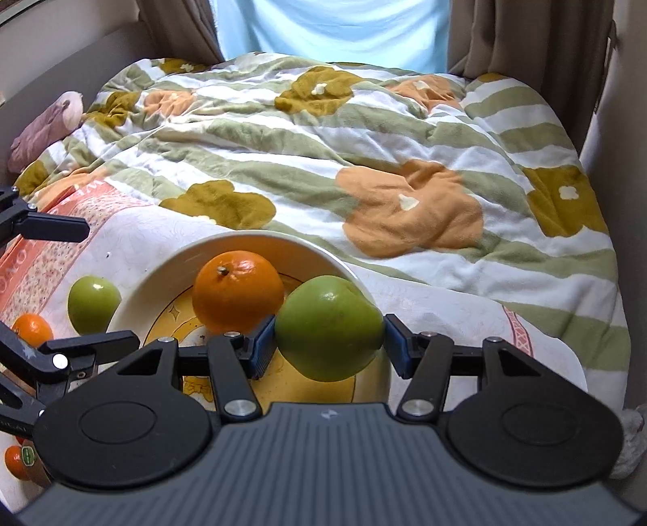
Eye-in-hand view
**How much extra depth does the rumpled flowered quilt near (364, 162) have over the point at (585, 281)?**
about 28.2 cm

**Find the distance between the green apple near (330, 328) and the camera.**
about 11.8 cm

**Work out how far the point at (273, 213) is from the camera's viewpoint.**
about 53.9 cm

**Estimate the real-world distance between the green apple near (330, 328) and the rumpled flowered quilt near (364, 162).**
about 55.4 cm

